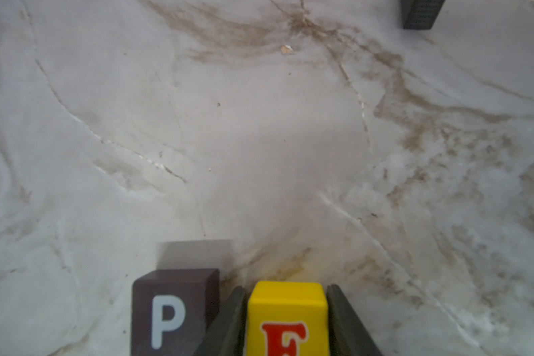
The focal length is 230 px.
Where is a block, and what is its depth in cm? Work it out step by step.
Pixel: (286, 307)
Endpoints: (247, 326), (327, 326)
Apparent size = 327 - 247 = 80 px
True size ~ 2.9 cm
Distance from the camera = focal length * true size / apparent size = 230 * 2.9 / 80 = 8.3 cm
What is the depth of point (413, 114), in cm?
10.5
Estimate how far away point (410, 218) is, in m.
0.100
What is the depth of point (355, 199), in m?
0.102
